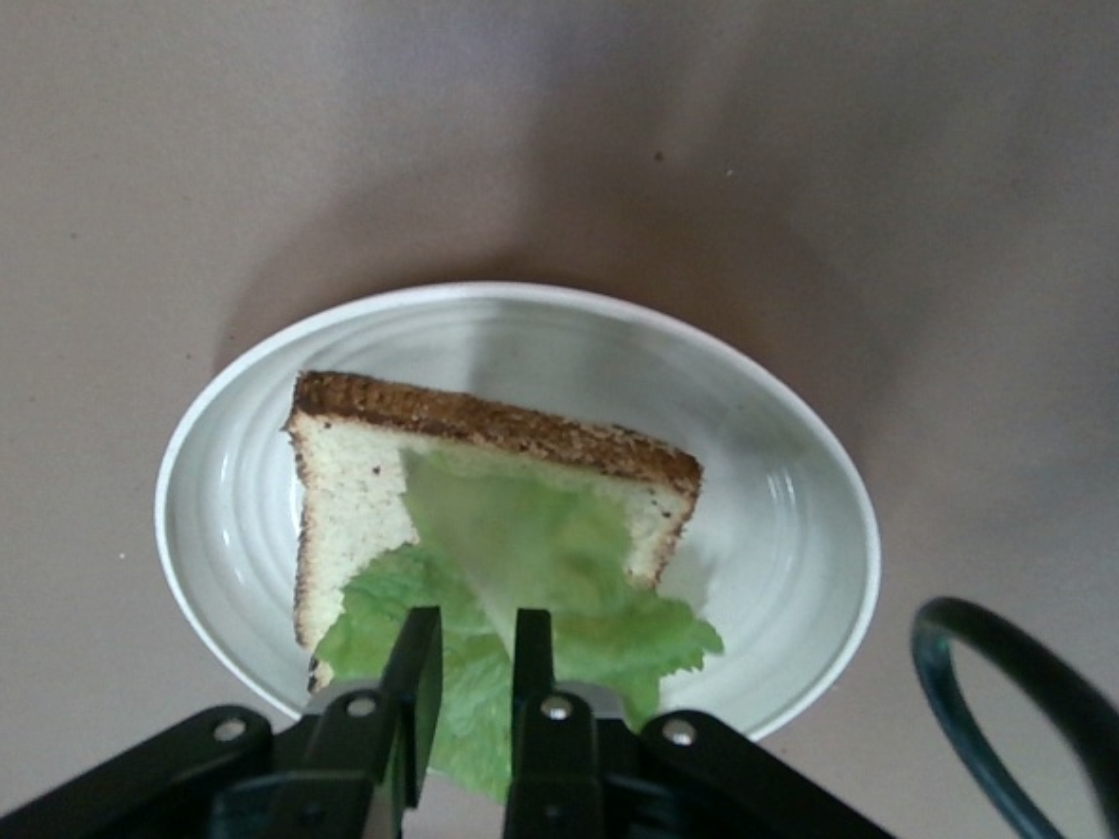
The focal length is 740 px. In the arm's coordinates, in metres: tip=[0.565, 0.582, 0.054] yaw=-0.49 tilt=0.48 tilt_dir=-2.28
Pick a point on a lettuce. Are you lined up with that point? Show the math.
Lettuce: at (512, 544)
Going straight down, the gripper lands at: (491, 607)
Offset right in the picture: about 0.004 m
Offset up in the picture: about 0.008 m
Picture right, in the arm's axes = (cos(yaw), sin(yaw)) = (cos(-0.49), sin(-0.49)) = (0.882, -0.471)
Picture up, in the arm's axes = (-sin(yaw), cos(yaw)) = (0.471, 0.882)
Move = offset right * picture right + offset up * picture up = 0.004 * (0.882, -0.471) + 0.008 * (0.471, 0.882) = (0.007, 0.005) m
Target = tip + move = (0.565, 0.582) + (0.007, 0.005) = (0.572, 0.587) m
Length of the move = sqrt(0.007^2 + 0.005^2) = 0.009 m
Lined up (within 0.02 m)? 0.009 < 0.02, so yes
